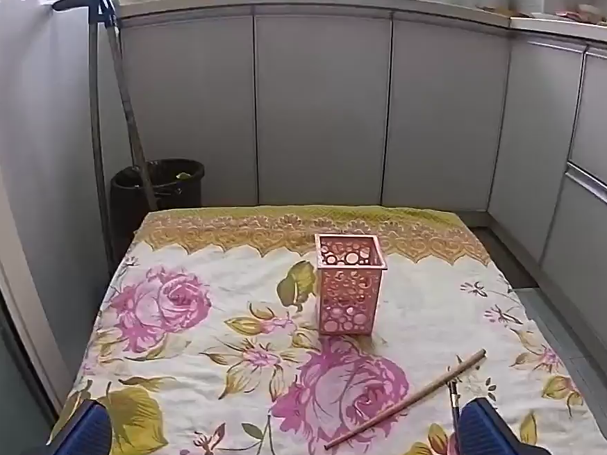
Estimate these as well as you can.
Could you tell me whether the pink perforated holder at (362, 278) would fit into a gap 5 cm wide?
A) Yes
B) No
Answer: B)
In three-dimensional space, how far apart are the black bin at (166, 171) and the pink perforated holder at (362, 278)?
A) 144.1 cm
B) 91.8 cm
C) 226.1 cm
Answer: B)
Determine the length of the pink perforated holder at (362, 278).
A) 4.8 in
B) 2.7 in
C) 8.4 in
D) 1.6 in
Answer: A)
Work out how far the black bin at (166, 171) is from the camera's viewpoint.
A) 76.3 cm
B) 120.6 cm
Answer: B)
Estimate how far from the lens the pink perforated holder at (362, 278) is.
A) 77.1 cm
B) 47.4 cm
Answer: B)
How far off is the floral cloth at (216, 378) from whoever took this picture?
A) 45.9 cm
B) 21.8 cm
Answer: A)
